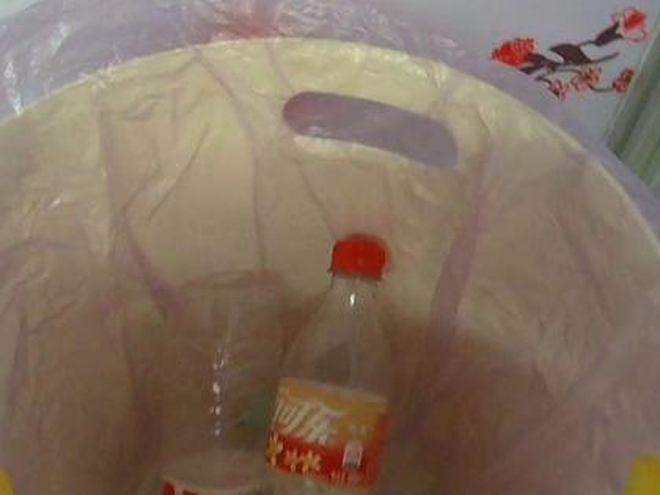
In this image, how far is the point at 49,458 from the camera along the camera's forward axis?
0.298 meters

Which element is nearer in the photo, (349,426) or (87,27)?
(87,27)

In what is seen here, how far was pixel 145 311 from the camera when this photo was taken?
0.357 metres

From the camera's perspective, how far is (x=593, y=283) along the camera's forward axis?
0.236 metres

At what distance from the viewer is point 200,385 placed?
39.8 centimetres

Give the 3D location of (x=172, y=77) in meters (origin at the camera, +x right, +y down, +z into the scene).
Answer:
(-0.072, -0.077, 0.276)

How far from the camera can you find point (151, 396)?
0.391 meters

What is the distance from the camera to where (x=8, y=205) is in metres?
0.246

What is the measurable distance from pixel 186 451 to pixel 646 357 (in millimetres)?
276

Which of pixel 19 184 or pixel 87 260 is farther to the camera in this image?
pixel 87 260

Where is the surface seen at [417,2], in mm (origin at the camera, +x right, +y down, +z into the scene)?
(50, -143, 358)

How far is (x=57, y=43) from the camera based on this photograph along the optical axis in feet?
0.792

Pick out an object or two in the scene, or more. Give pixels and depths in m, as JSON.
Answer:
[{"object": "bin", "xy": [35, 267], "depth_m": 0.274}]

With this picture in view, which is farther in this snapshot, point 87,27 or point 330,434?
point 330,434

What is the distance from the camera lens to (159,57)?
0.269 m

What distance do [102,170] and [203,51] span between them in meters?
0.072

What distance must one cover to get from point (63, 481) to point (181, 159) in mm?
179

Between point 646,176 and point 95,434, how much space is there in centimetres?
41.1
